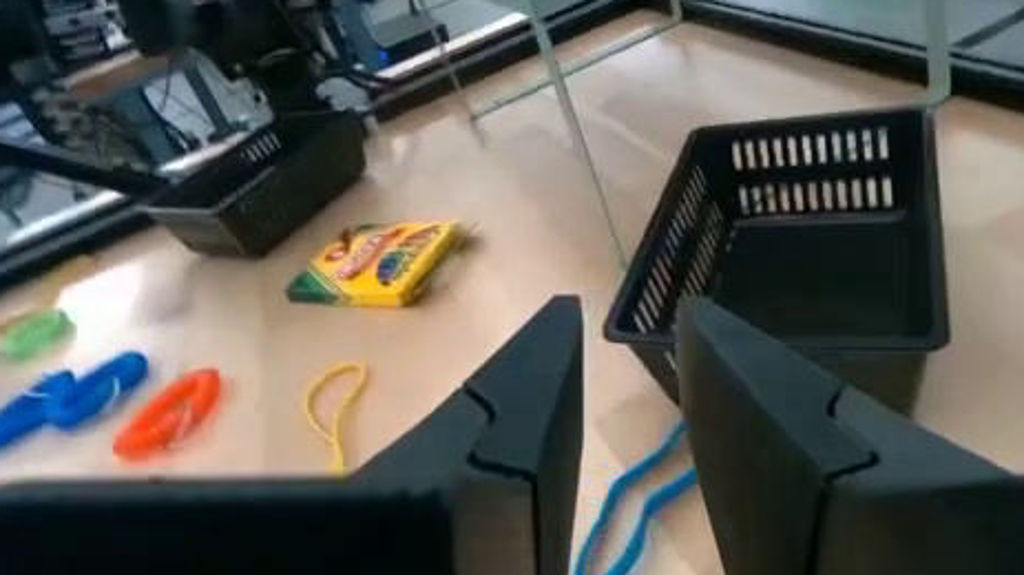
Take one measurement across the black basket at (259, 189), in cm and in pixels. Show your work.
Physical size ≈ 16.3 cm
Edges: (183, 242), (361, 126)
Size in pixels = √((361 − 183)² + (242 − 126)²) = 212 px
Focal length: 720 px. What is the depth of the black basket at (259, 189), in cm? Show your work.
Depth = focal length × physical size ÷ size in pixels = 720 × 16.3 ÷ 212 = 55.4 cm
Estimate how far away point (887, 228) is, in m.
0.34
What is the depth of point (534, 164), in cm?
52.2
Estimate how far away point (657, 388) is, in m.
0.30
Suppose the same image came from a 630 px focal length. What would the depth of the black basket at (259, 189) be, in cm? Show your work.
Depth = focal length × physical size ÷ size in pixels = 630 × 16.3 ÷ 212 = 48.4 cm
